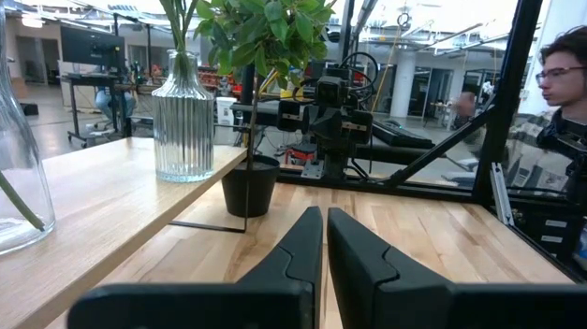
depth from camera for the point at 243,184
0.576 meters
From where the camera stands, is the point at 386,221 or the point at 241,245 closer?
the point at 241,245
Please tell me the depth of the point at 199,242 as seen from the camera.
0.485 meters
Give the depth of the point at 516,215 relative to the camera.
0.703 meters
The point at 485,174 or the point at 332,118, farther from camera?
the point at 485,174
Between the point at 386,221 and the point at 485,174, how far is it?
0.313 meters
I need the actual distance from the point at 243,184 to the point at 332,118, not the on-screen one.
0.207 meters
